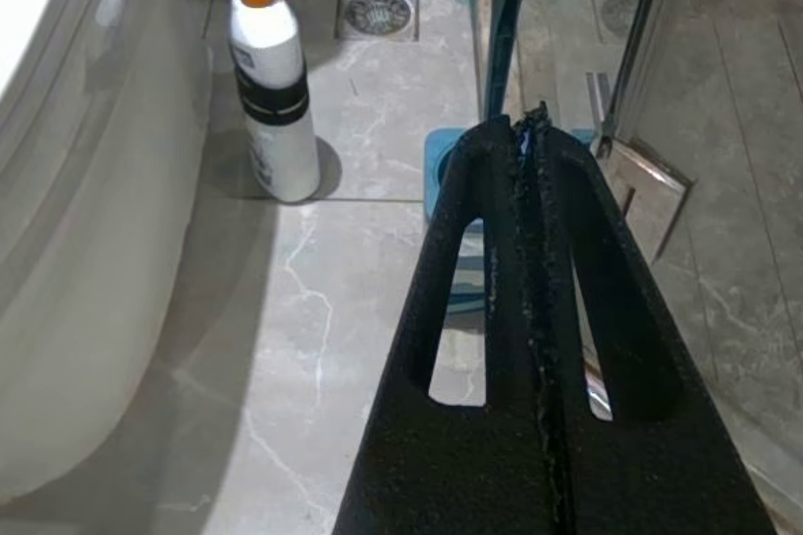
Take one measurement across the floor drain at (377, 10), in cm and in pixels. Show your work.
True span: about 9.3 cm
Edge pixels: (340, 10), (415, 12)
Span in the image = sqrt((415 - 340)^2 + (12 - 10)^2) = 75 px
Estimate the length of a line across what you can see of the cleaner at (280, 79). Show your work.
True span: about 6.0 cm
Edge pixels: (237, 86), (305, 76)
Span in the image = sqrt((305 - 237)^2 + (86 - 76)^2) = 69 px
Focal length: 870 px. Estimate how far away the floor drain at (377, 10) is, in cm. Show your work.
Depth = focal length * true span / span in the image = 870 * 9.3 / 75 = 107.9 cm
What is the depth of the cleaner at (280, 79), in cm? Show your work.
Depth = focal length * true span / span in the image = 870 * 6.0 / 69 = 75.7 cm
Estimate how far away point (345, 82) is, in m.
1.00
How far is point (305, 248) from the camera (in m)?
0.87
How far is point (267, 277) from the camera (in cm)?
85.2
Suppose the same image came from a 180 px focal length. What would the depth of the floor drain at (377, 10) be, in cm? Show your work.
Depth = focal length * true span / span in the image = 180 * 9.3 / 75 = 22.3 cm
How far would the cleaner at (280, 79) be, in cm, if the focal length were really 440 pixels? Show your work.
Depth = focal length * true span / span in the image = 440 * 6.0 / 69 = 38.3 cm
